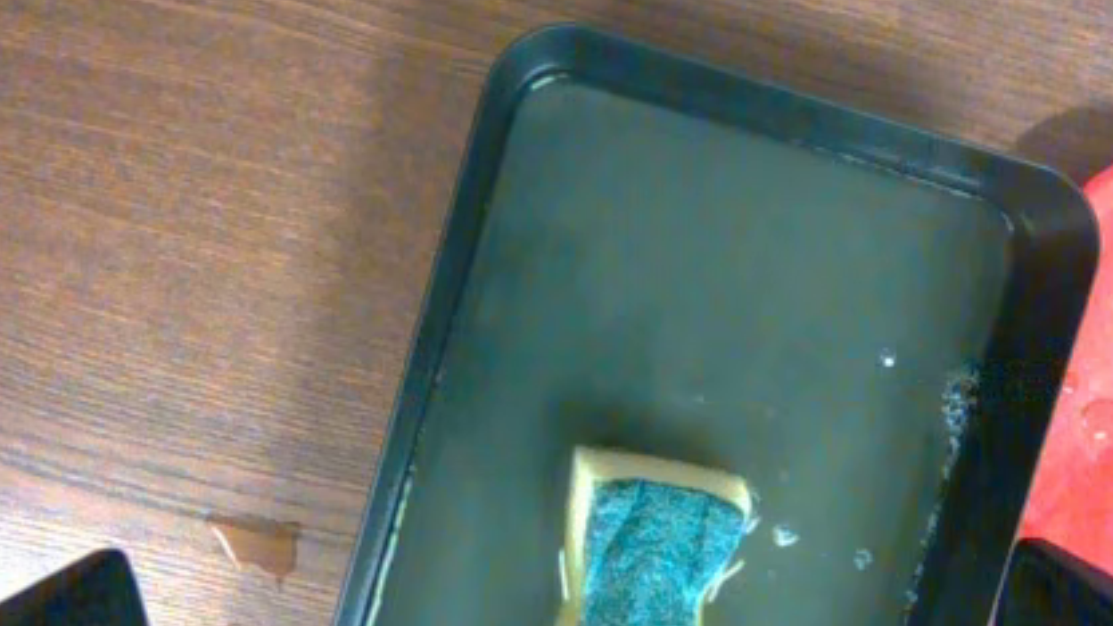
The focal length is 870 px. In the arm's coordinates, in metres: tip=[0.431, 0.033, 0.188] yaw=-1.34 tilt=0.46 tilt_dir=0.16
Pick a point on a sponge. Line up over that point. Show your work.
Sponge: at (662, 512)
Where the gripper would land: (555, 386)
Gap right in the image ≈ 0.032 m
Gap up in the image ≈ -0.034 m
Image right, in the arm's axes = (cos(yaw), sin(yaw)) = (cos(-1.34), sin(-1.34)) = (0.229, -0.973)
Image up, in the arm's axes = (-sin(yaw), cos(yaw)) = (0.973, 0.229)
Move = gap right × image right + gap up × image up = 0.032 × (0.229, -0.973) + (-0.034) × (0.973, 0.229) = (-0.026, -0.039) m
Goal = tip + move = (0.431, 0.033) + (-0.026, -0.039) = (0.405, -0.006) m
Distance to move = √((-0.026)² + (-0.039)²) = 0.047 m
Lined up before the move (within 0.02 m)? 0.047 ≥ 0.02, so no
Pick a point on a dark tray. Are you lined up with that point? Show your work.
Dark tray: at (763, 282)
Where the gripper would land: (555, 386)
Gap right in the image ≈ 0.069 m
Gap up in the image ≈ 0.036 m
Image right, in the arm's axes = (cos(yaw), sin(yaw)) = (cos(-1.34), sin(-1.34)) = (0.229, -0.973)
Image up, in the arm's axes = (-sin(yaw), cos(yaw)) = (0.973, 0.229)
Move = gap right × image right + gap up × image up = 0.069 × (0.229, -0.973) + 0.036 × (0.973, 0.229) = (0.051, -0.059) m
Goal = tip + move = (0.431, 0.033) + (0.051, -0.059) = (0.482, -0.026) m
Distance to move = √(0.051² + (-0.059)²) = 0.078 m
Lined up (within 0.02 m)? 0.078 ≥ 0.02, so no
